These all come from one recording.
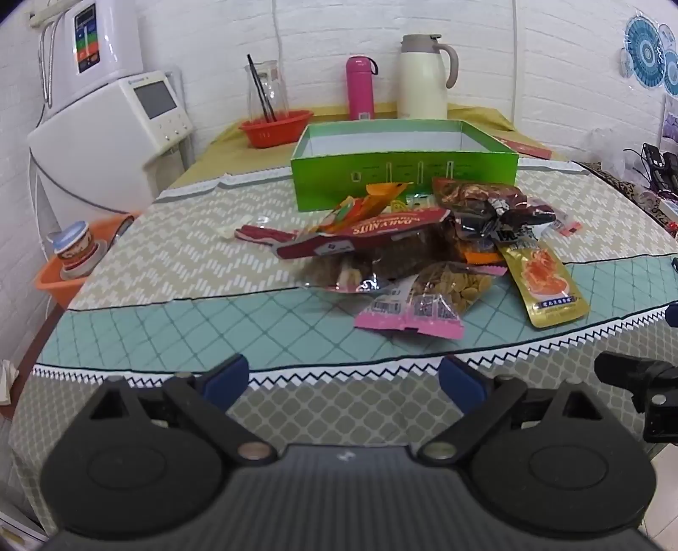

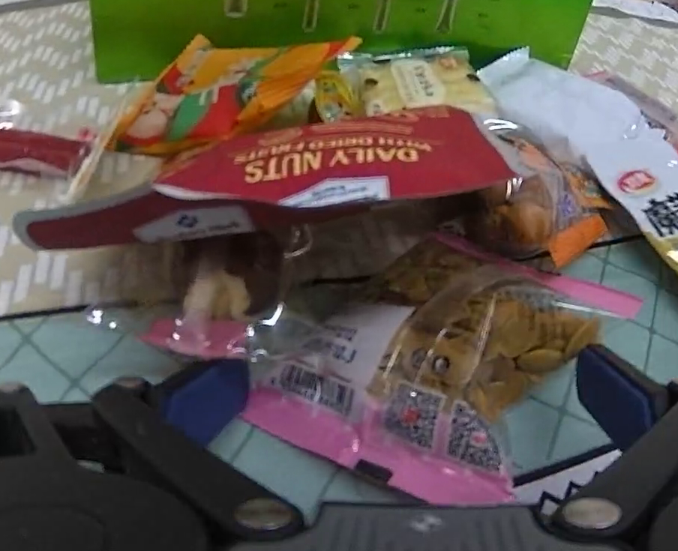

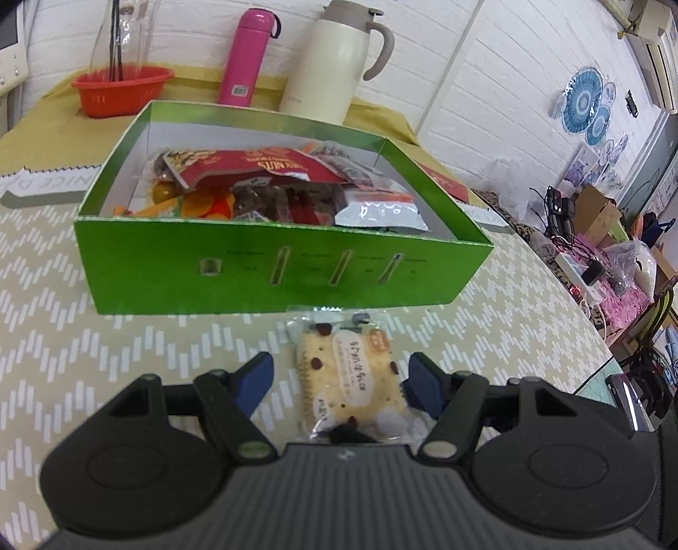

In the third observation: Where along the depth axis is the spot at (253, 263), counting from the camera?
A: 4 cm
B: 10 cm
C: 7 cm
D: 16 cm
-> D
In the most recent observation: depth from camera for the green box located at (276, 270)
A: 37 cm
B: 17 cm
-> B
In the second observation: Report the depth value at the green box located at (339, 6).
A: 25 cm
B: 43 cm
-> A
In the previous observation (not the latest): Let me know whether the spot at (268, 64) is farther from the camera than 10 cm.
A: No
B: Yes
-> B
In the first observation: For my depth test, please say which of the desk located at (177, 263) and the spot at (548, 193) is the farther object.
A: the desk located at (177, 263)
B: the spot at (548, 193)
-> B
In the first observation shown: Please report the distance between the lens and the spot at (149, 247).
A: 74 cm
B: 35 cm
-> B
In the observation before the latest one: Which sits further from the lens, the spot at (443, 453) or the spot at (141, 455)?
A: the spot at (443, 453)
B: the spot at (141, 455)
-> A
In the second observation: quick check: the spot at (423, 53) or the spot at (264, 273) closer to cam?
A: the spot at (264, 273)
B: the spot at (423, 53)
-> A
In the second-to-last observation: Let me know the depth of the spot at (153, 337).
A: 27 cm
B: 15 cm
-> B
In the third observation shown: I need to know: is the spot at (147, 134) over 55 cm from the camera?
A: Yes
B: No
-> B
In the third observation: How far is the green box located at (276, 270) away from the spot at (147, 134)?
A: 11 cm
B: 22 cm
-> B
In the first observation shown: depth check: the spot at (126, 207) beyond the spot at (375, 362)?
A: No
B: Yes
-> B
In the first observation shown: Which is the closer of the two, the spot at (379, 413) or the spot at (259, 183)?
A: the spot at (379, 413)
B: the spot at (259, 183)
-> A
